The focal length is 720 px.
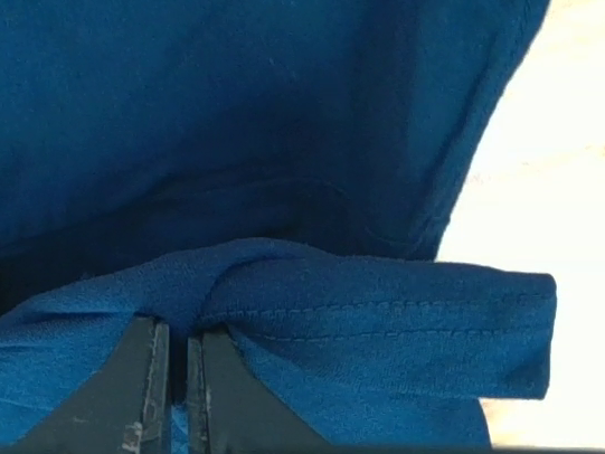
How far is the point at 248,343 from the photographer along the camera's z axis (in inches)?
5.43

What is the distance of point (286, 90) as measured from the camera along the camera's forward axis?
0.722 feet

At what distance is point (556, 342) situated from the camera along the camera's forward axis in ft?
0.898

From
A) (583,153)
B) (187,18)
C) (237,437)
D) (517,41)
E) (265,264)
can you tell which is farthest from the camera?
(583,153)

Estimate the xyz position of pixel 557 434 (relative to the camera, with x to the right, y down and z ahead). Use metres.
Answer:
(0.096, 0.080, 0.292)

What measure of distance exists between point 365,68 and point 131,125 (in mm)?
73

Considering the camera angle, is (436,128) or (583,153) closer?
(436,128)

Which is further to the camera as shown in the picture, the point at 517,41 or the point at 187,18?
the point at 187,18

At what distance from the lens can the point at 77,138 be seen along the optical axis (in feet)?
0.733

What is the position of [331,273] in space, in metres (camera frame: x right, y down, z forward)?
(0.005, 0.009, 0.149)

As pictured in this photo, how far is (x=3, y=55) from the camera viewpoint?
0.214 m

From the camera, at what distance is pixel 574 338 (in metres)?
0.273

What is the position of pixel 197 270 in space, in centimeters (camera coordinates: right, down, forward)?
(-2.1, 0.8, 13.8)

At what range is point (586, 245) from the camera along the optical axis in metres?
0.257

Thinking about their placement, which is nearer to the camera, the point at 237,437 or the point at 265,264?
the point at 237,437

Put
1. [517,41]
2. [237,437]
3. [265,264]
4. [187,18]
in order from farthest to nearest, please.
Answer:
[187,18], [517,41], [265,264], [237,437]

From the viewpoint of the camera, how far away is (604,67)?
23.2cm

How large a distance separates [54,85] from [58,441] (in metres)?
0.164

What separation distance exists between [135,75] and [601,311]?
179 millimetres

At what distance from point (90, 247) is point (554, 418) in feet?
0.609

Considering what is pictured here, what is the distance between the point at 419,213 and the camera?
20.9 cm

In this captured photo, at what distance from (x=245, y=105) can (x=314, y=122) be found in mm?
22

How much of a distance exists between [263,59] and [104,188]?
0.066 meters
